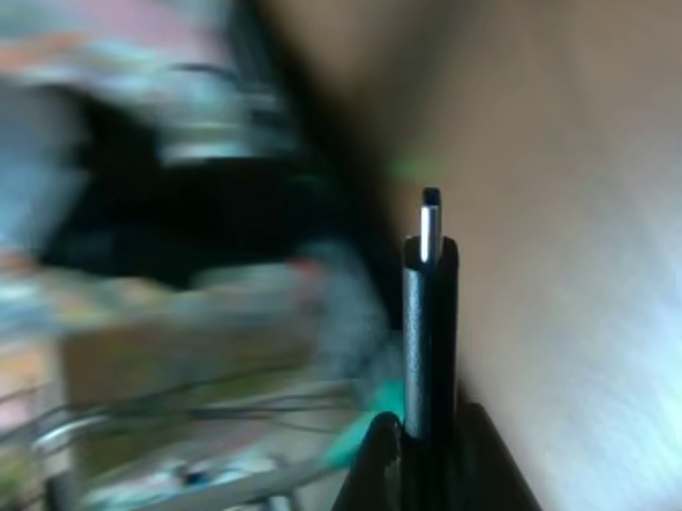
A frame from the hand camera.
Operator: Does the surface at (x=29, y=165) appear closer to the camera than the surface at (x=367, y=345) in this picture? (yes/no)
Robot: yes
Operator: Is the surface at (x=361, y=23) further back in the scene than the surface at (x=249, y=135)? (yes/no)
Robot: no
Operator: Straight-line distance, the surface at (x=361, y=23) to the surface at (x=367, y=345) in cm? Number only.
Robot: 17.9
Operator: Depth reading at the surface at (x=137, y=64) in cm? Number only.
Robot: 96.8
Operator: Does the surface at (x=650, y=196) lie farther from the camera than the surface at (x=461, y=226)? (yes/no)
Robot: no
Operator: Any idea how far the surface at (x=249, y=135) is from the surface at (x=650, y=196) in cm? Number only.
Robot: 26.8
